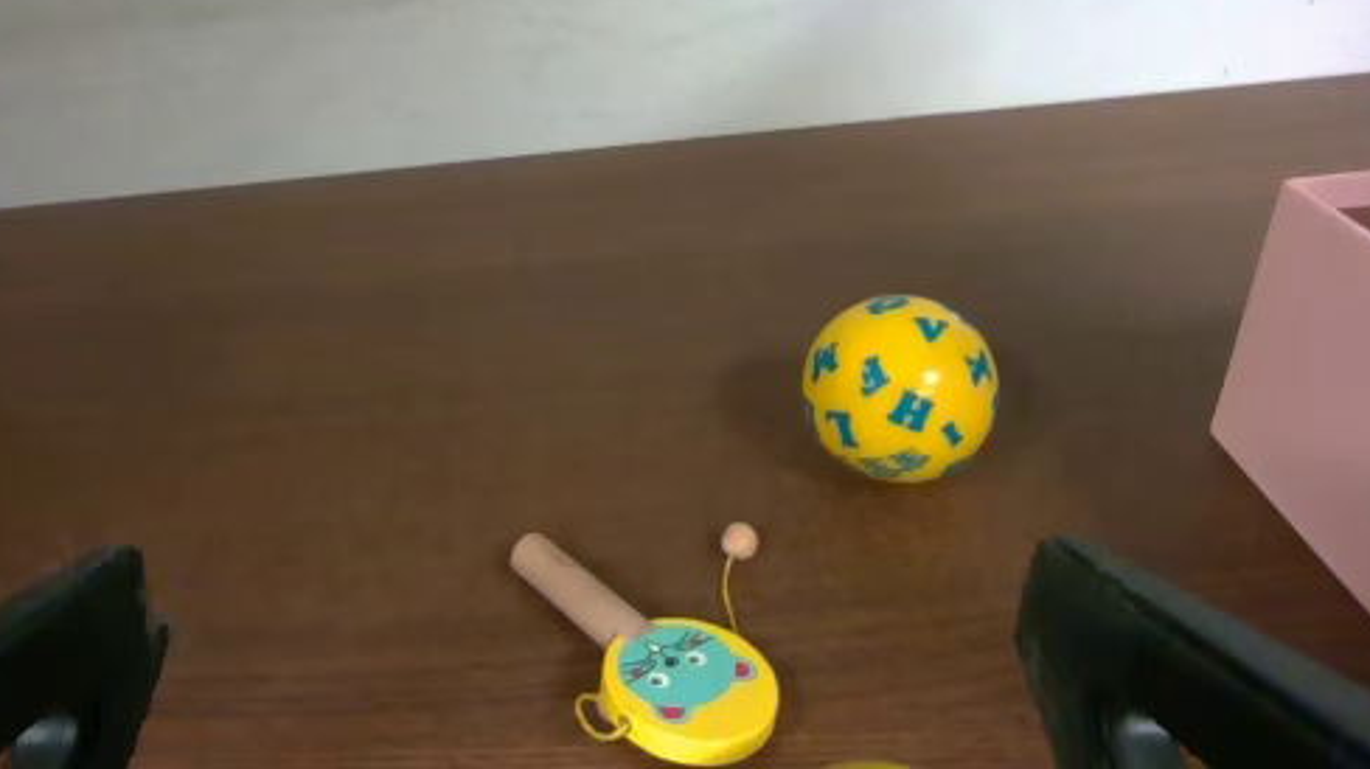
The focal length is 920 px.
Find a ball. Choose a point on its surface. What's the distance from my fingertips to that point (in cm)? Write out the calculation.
Where the fingertips would meet: pixel (590, 588), depth: about 9.5 cm
Ball: pixel (899, 388), depth: about 29.8 cm
Forward = object depth - fingertip depth = 29.8 - 9.5 = 20.3 cm
Right of the fingertips: about 9.9 cm
Down from the fingertips: about 0.6 cm
Straight-line distance = sqrt(forward^2 + right^2 + down^2) = sqrt(20.3^2 + 9.9^2 + 0.6^2) = 22.6 cm
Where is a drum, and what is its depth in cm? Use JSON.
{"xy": [677, 689], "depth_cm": 25.0}
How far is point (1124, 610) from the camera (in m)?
0.078
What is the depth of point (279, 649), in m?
0.300
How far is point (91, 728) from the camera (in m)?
0.084
